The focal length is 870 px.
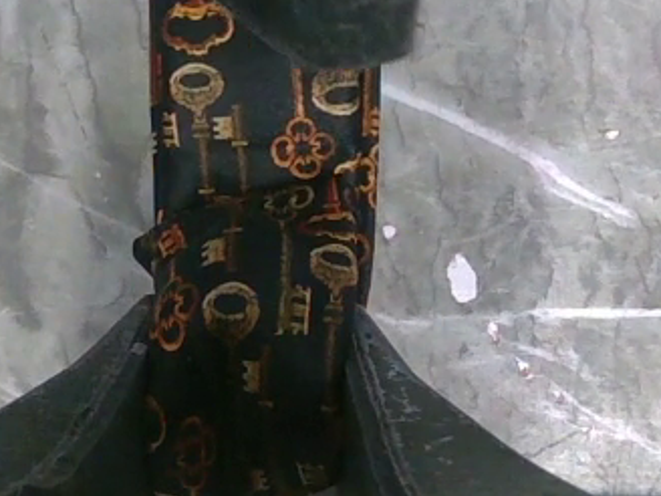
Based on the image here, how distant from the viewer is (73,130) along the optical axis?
156 millimetres

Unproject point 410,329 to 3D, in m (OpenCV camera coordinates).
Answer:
(0.014, 0.014, 0.156)

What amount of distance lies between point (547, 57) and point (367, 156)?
0.039 meters

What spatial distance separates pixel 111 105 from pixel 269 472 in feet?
0.232

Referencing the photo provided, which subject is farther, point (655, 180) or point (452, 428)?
point (655, 180)

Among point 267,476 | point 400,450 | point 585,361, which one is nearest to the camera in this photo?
point 400,450

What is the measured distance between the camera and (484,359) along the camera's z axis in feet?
0.511

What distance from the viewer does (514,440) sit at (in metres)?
0.155

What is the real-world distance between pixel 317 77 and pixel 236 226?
3.0 cm

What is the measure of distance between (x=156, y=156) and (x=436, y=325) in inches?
2.27

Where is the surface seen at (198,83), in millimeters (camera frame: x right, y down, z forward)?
(-23, -28, 147)

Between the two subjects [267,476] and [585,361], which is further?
[585,361]

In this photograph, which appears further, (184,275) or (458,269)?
(458,269)

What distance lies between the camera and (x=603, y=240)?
158 mm

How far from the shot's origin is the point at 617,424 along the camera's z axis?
15.6 centimetres

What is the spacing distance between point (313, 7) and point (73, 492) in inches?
1.95

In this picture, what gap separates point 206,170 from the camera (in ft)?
0.486

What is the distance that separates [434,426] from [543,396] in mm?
66

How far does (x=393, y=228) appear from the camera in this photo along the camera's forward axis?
15.7cm

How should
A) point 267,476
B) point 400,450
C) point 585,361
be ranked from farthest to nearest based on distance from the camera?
point 585,361 > point 267,476 > point 400,450

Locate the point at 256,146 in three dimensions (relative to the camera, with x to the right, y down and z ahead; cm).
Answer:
(-1.3, -1.8, 14.9)

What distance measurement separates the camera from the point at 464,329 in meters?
0.156

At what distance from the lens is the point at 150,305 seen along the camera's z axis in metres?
0.136
